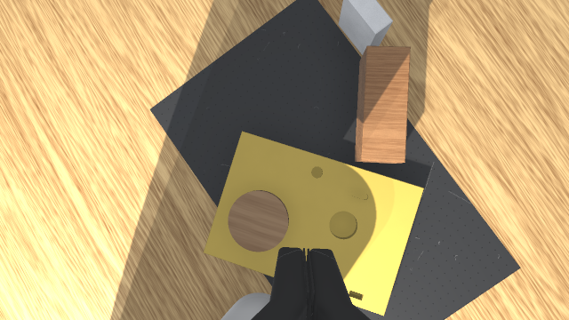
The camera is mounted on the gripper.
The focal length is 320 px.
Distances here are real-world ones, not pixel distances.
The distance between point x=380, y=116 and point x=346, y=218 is 10 centimeters.
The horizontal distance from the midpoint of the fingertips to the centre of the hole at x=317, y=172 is 4 centimeters.
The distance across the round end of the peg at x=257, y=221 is 5 centimeters.
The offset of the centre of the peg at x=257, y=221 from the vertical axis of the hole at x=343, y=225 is 8 centimeters.
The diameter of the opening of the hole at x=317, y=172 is 1 centimeter.
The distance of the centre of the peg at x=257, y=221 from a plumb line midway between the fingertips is 5 centimeters.
